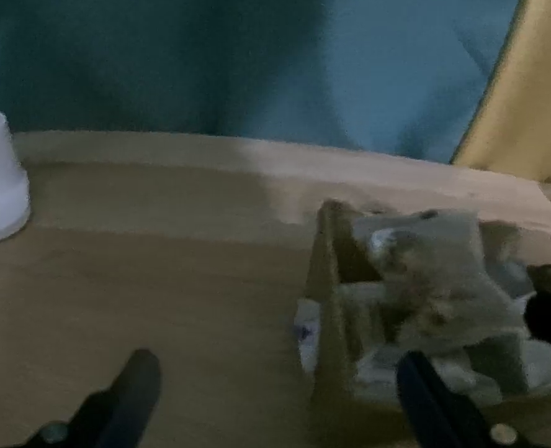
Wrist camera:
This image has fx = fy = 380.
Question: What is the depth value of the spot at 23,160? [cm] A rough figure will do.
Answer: 33 cm from the camera.

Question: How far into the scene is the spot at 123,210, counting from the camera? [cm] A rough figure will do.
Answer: The spot at 123,210 sits about 29 cm away.

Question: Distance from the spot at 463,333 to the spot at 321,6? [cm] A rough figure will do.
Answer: Best guess: 28 cm.

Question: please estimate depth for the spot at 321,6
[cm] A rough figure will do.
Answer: Approximately 30 cm.

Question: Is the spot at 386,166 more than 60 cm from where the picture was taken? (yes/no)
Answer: No

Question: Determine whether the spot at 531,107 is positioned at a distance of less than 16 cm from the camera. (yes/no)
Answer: No

